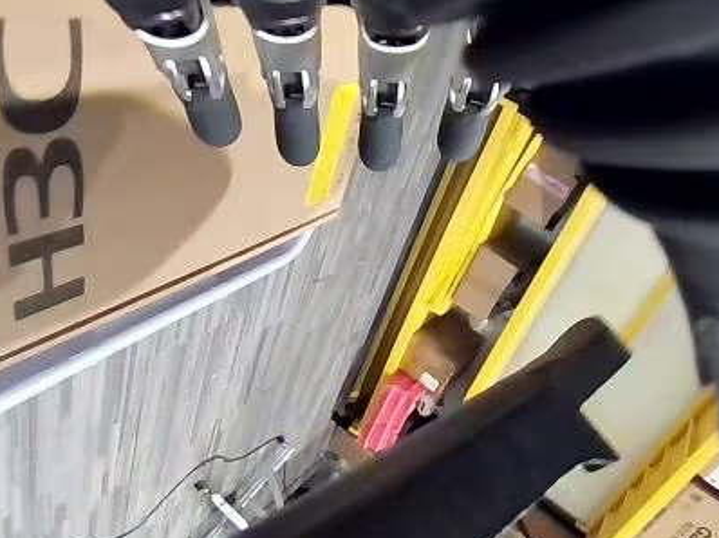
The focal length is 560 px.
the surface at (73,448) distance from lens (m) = 1.30
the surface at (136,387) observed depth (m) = 1.35
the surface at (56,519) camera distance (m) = 1.42
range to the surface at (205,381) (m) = 1.60
